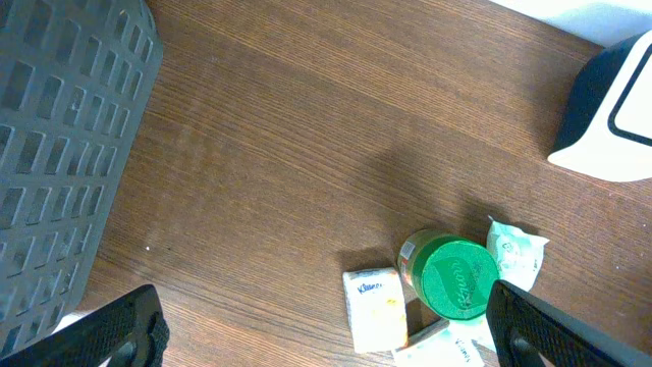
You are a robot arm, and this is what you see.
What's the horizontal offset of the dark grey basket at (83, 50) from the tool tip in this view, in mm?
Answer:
Left 168 mm
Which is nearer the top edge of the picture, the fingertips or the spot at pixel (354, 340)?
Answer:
The fingertips
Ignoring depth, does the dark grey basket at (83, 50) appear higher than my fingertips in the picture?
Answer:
Yes
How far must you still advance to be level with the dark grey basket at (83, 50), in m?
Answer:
0.173 m
